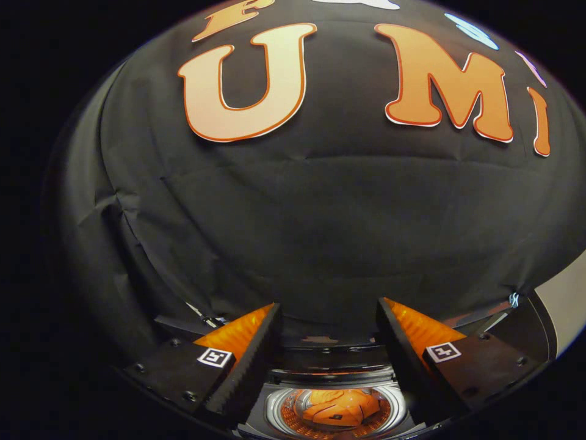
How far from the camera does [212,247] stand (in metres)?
0.567

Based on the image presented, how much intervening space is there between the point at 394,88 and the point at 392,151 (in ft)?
0.499

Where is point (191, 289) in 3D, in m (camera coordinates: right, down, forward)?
(-0.371, 0.270, 0.608)

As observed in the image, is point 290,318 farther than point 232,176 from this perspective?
Yes

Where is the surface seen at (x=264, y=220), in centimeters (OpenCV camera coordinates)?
(-6.9, 0.0, 47.3)

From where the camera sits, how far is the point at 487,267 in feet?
1.427

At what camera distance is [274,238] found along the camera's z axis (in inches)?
19.50

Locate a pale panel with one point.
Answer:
(573, 293)

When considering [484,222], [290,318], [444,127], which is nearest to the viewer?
[444,127]

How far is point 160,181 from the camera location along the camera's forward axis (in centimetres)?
45.9

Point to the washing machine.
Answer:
(335,373)

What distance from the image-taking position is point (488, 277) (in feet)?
1.496

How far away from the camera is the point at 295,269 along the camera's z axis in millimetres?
544

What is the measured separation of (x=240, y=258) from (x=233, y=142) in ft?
1.183

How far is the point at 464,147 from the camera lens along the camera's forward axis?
11.28 inches

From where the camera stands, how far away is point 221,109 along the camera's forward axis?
1.122 feet

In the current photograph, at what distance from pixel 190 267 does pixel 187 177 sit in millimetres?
342

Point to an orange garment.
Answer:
[338, 408]

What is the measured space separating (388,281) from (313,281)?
0.226 meters

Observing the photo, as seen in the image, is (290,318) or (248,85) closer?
(248,85)
